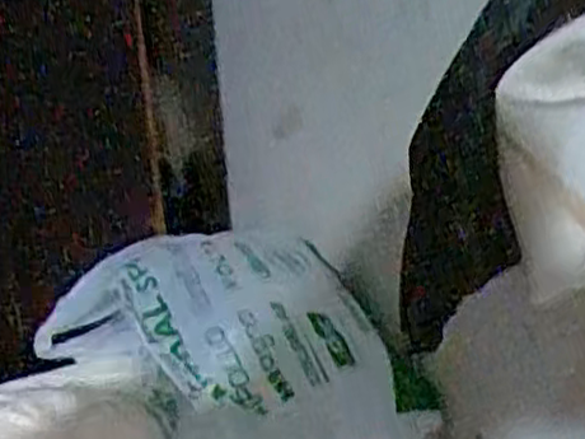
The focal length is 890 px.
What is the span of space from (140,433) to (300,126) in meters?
0.45

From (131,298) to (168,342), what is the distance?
0.07m

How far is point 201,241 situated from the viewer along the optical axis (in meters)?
0.94

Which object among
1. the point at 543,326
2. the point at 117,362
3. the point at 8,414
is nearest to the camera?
the point at 543,326

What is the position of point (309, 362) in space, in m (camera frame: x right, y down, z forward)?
(0.016, 0.134, 0.840)

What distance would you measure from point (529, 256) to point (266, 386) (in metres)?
0.52

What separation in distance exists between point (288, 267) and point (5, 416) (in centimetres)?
29.9

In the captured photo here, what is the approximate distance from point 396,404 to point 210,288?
21.0 centimetres

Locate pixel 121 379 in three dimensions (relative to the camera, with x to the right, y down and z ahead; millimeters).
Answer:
(-167, 157, 888)

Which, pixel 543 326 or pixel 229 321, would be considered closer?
pixel 543 326

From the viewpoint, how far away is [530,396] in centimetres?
74.5

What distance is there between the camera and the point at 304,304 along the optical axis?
2.845 feet

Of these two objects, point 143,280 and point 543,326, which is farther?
point 143,280

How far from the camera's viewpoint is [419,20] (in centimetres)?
87.4

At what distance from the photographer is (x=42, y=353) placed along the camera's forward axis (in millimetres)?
947

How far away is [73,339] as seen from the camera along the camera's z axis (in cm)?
93.4

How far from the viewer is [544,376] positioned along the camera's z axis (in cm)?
72.8

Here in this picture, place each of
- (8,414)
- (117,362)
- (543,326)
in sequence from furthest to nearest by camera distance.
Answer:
(117,362)
(8,414)
(543,326)

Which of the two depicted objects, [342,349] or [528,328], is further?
[342,349]

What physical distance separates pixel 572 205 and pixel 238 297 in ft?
1.86

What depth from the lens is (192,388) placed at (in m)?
0.86

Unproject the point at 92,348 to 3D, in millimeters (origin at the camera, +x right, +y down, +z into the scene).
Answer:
(-204, 132, 934)

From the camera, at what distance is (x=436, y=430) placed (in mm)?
829
